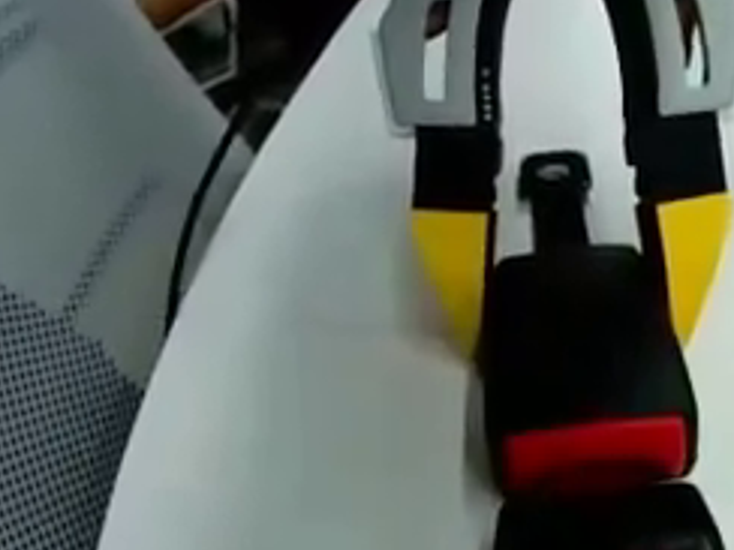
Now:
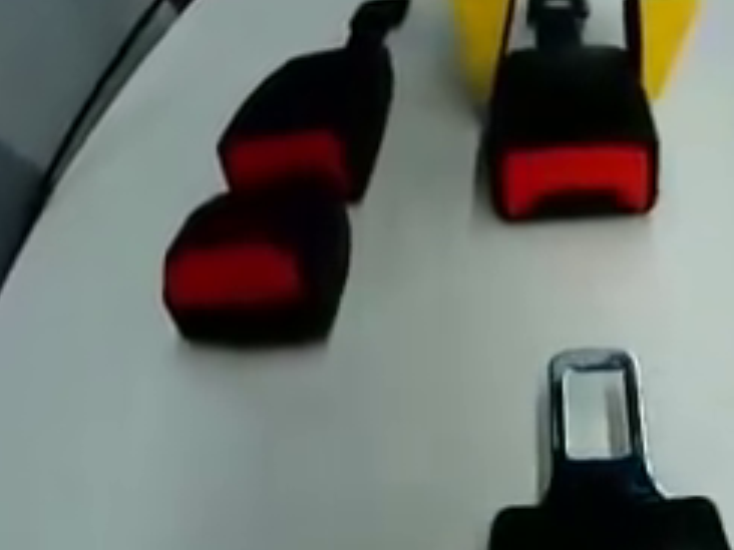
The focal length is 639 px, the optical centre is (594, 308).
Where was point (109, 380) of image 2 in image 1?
out of view
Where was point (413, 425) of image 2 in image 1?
out of view
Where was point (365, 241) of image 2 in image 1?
hidden
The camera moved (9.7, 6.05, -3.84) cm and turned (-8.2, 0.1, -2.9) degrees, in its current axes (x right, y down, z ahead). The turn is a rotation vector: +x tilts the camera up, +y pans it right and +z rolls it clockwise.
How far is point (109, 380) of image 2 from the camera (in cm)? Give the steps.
Match in image 1: out of view, so can't triangulate
Depth ≈ 16.2 cm
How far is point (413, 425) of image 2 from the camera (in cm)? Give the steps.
Match in image 1: out of view, so can't triangulate
Depth ≈ 15.9 cm
